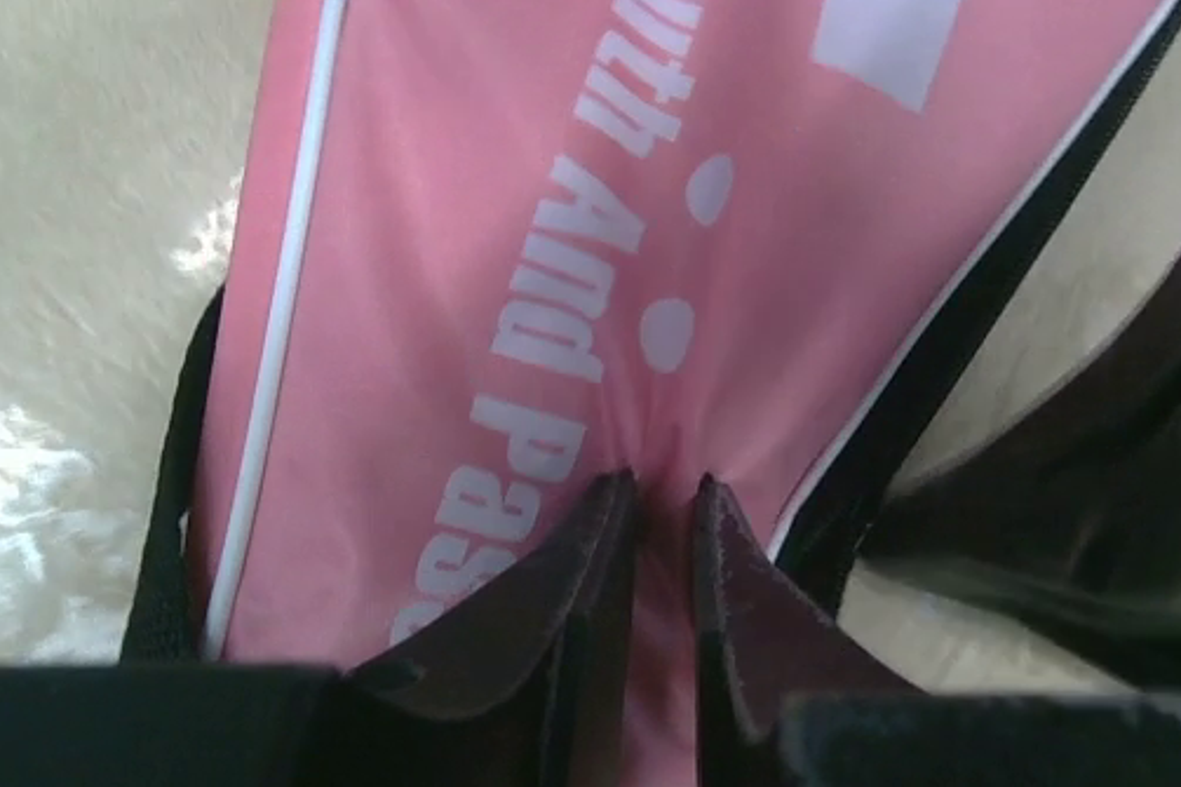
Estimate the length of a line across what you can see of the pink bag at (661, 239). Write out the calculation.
Actual size: about 11.7 cm
Endpoints: (272, 29), (898, 367)
Size in the image = sqrt((898 - 272)^2 + (367 - 29)^2) = 711 px
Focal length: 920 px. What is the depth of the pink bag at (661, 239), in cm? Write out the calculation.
Depth = focal length * actual size / size in the image = 920 * 11.7 / 711 = 15.1 cm
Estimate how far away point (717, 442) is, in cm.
15.2
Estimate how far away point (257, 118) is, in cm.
13.1
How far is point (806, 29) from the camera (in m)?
0.16
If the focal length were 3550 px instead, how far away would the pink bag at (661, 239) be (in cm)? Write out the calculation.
Depth = focal length * actual size / size in the image = 3550 * 11.7 / 711 = 58.4 cm
